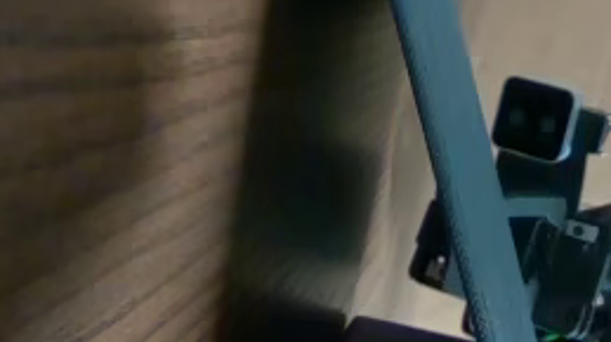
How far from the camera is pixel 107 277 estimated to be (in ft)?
0.33

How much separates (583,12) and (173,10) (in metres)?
0.92

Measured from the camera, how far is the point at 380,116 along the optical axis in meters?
0.29

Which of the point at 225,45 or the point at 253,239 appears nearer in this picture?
the point at 225,45

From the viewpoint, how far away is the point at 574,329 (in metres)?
0.38

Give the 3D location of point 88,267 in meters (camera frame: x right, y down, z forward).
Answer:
(-0.024, 0.011, 0.094)

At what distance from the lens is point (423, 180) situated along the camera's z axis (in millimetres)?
555

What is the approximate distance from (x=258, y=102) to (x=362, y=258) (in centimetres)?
20.5

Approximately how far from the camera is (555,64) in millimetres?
941

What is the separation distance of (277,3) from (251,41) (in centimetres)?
1.3

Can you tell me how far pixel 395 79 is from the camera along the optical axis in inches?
11.87

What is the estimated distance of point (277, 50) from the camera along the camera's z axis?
14.3 cm

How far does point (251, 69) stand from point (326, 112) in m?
0.07

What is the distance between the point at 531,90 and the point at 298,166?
257 millimetres

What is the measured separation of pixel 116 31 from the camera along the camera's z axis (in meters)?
0.09

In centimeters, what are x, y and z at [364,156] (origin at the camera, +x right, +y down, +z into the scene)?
(2.2, -0.5, 27.5)

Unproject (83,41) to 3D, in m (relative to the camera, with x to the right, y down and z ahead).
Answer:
(-0.021, -0.013, 0.080)

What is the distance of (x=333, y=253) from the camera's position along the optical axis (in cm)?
26.3
